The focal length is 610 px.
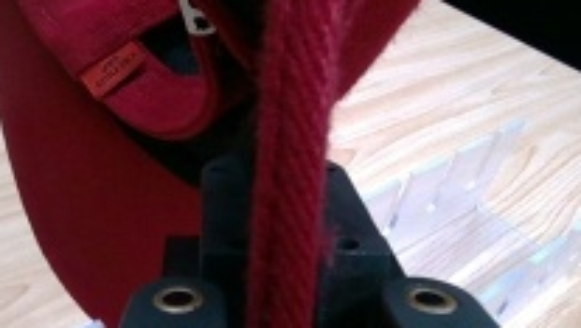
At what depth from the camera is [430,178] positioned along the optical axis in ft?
1.053

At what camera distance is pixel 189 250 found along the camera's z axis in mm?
92

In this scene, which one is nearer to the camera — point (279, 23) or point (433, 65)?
point (279, 23)

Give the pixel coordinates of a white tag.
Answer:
(186, 4)

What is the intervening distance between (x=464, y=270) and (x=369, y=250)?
11.28 inches

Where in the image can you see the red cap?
(77, 155)

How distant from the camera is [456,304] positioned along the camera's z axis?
0.251ft

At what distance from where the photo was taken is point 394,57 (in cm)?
54.7

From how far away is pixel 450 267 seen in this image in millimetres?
351

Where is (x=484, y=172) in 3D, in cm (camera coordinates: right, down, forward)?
(11.2, 0.5, 37.4)

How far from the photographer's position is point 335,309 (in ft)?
0.260

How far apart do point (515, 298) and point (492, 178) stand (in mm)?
110

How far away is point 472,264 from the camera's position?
1.171 ft

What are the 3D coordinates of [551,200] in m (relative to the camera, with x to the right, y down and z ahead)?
(0.171, 0.024, 0.426)

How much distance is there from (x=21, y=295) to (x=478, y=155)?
0.252 metres

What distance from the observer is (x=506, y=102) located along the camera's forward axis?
523 mm

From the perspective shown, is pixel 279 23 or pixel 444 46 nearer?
pixel 279 23

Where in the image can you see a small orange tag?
(113, 65)

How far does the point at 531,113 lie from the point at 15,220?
0.406 metres
